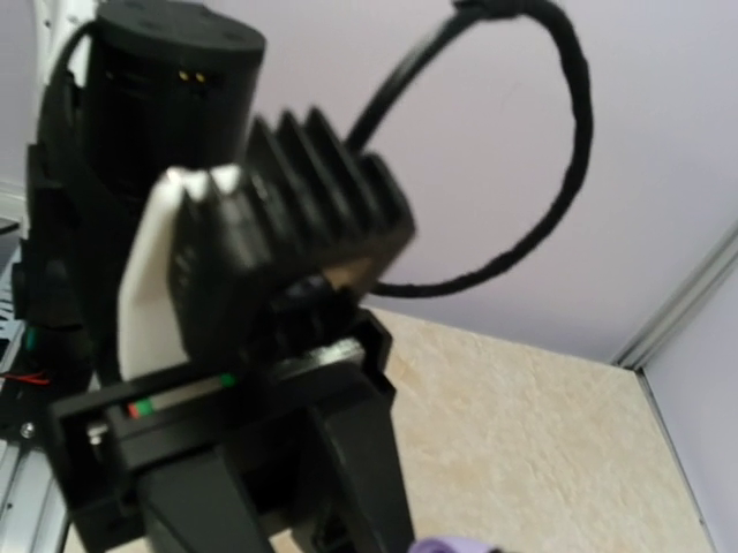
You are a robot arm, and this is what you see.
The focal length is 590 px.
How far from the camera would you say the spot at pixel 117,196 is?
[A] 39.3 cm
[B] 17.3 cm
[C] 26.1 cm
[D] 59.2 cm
[B] 17.3 cm
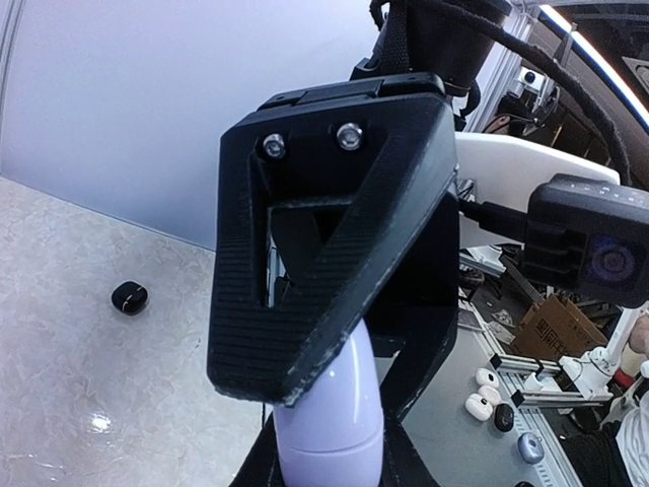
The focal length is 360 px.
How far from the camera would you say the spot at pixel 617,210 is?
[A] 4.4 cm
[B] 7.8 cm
[B] 7.8 cm
